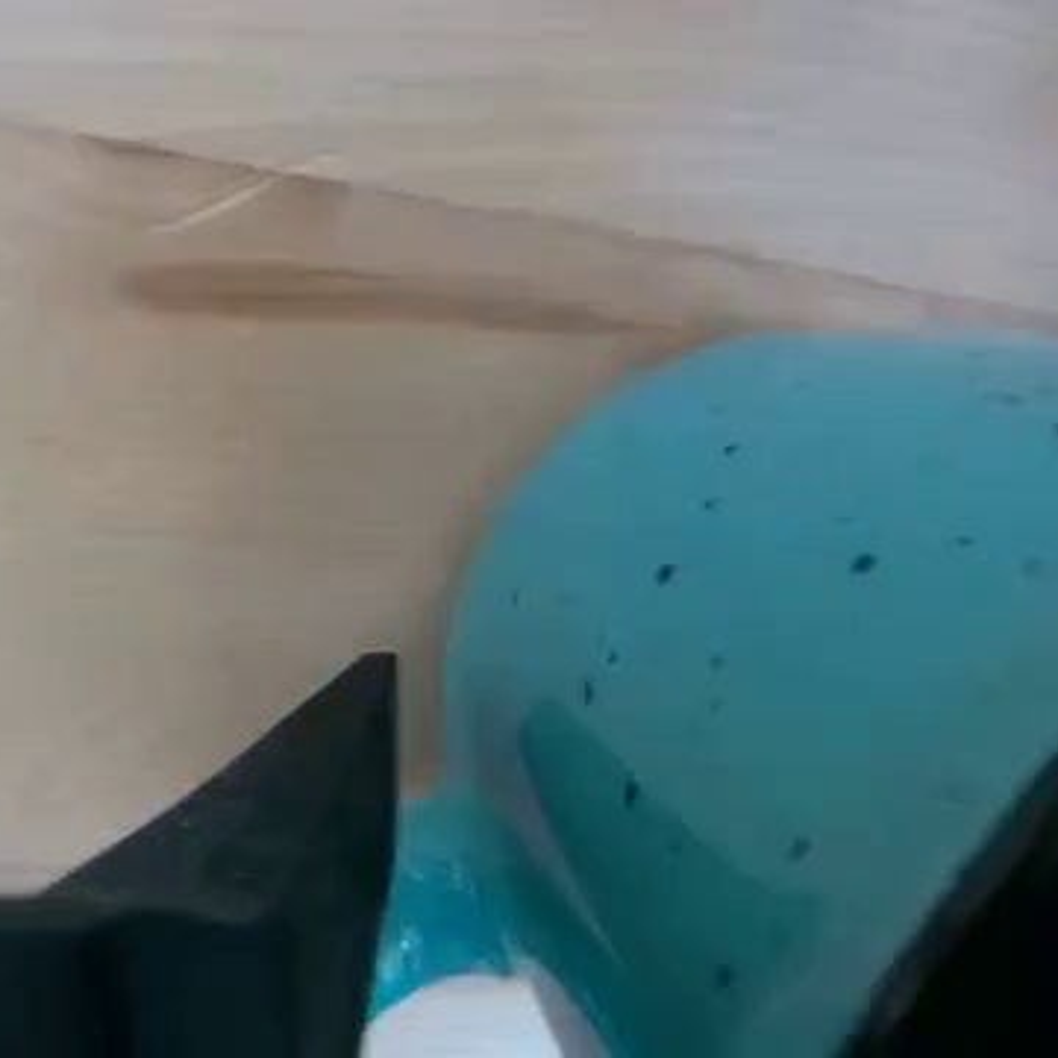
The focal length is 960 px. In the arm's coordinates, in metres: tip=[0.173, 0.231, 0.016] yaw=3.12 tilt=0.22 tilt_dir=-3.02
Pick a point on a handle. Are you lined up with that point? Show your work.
Handle: at (445, 912)
Spot straight below the gripper: (539, 695)
Gap right in the picture: about -0.011 m
Gap up in the picture: about -0.031 m
Picture right, in the arm's axes = (cos(yaw), sin(yaw)) = (cos(3.12), sin(3.12)) = (-1.000, 0.022)
Picture up, in the arm's axes = (-sin(yaw), cos(yaw)) = (-0.022, -1.000)
Move = gap right * picture right + gap up * picture up = -0.011 * (-1.000, 0.022) + (-0.031) * (-0.022, -1.000) = (0.012, 0.031) m
Target = tip + move = (0.173, 0.231) + (0.012, 0.031) = (0.185, 0.262) m
Length of the move = sqrt(0.012^2 + 0.031^2) = 0.033 m
Lined up (within 0.02 m)? 0.033 >= 0.02, so no
